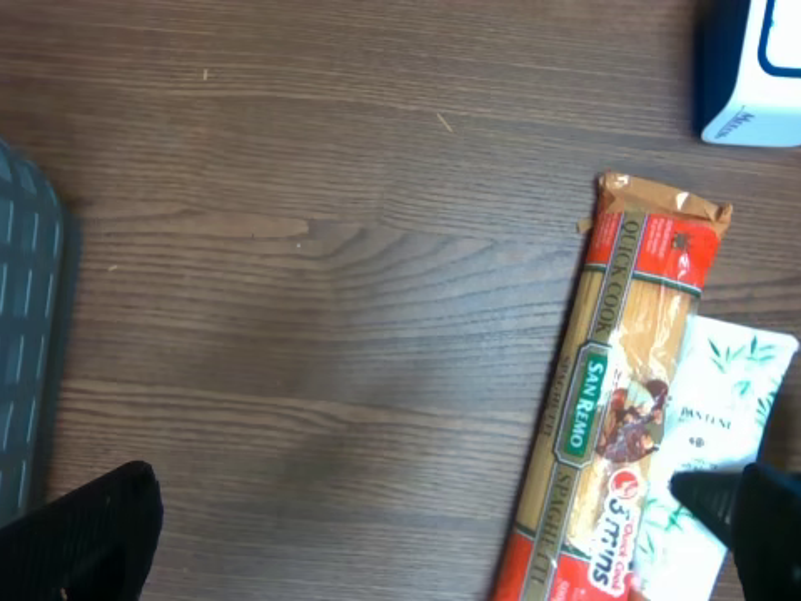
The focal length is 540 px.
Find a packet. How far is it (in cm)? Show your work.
Location: (661, 226)
Edge pixels: (551, 385), (662, 413)
Size in pixels = sqrt((662 - 551)^2 + (413 - 385)^2) = 114 px
True size ≈ 7.3 cm
Depth = focal length * true size / size in pixels = 540 * 7.3 / 114 = 34.6 cm
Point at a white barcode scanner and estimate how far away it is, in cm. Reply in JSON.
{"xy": [783, 49], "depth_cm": 34.5}
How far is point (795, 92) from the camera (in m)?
0.349
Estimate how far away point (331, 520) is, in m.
0.367
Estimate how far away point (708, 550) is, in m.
0.338
